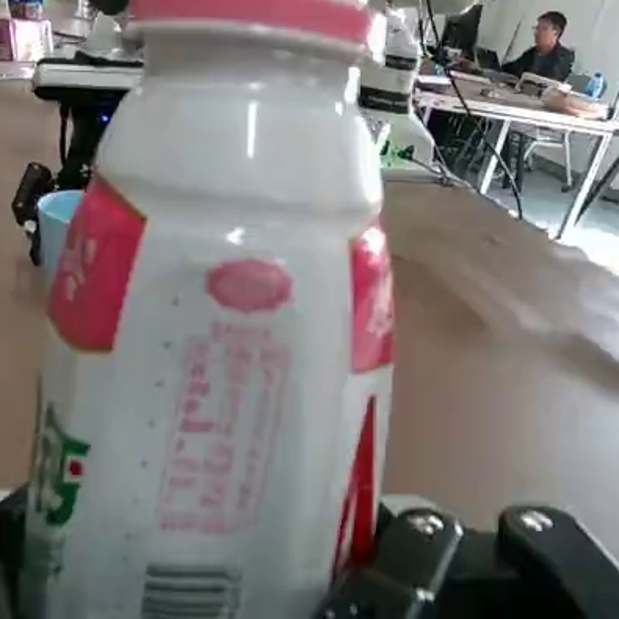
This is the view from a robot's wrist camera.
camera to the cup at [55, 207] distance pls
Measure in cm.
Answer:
50.3 cm
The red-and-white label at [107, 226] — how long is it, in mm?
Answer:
24 mm
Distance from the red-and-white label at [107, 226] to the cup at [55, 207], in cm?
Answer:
43.6 cm
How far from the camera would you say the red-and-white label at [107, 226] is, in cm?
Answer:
8.8 cm
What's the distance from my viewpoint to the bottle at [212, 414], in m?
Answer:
0.087 m
